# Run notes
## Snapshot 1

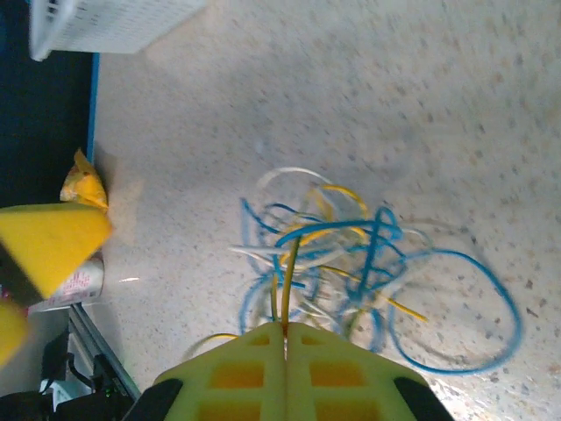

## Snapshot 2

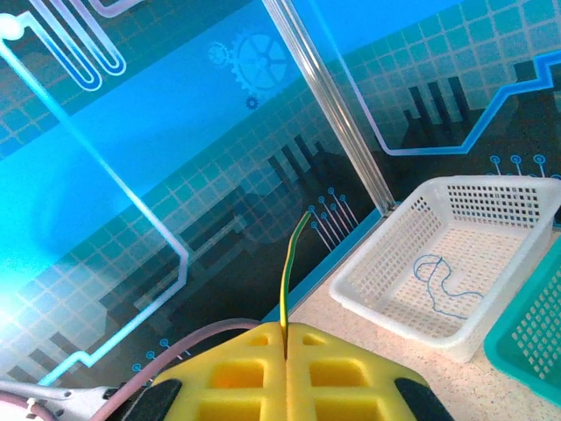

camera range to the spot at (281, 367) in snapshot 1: 6.8 cm.
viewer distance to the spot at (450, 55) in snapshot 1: 14.8 cm.
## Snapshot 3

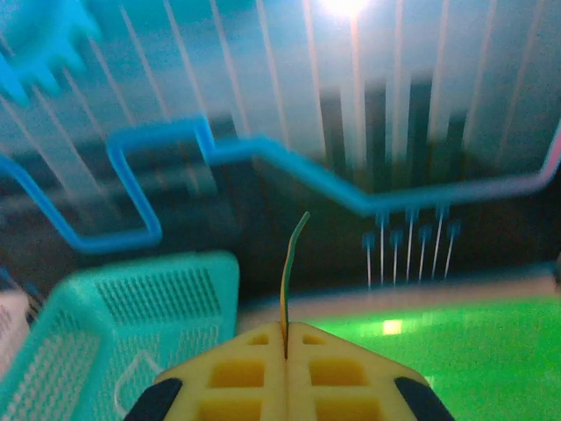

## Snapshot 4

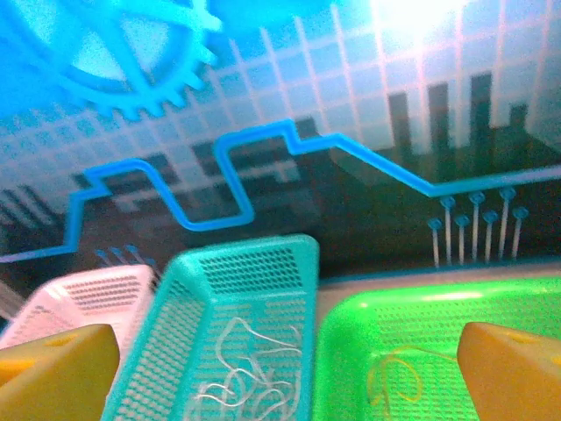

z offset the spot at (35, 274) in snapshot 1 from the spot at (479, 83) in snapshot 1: 5.4 cm.
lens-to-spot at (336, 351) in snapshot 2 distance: 7.4 cm.
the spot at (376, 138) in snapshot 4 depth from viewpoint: 42.3 cm.
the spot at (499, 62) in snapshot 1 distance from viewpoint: 13.4 cm.
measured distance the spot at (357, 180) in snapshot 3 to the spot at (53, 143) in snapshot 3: 33.0 cm.
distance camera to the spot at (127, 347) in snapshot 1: 42.5 cm.
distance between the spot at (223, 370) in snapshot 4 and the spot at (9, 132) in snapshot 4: 46.9 cm.
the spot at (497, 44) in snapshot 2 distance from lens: 49.7 cm.
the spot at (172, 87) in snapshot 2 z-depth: 69.2 cm.
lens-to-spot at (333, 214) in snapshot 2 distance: 91.0 cm.
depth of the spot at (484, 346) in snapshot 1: 13.5 cm.
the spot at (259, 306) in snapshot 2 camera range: 84.8 cm.
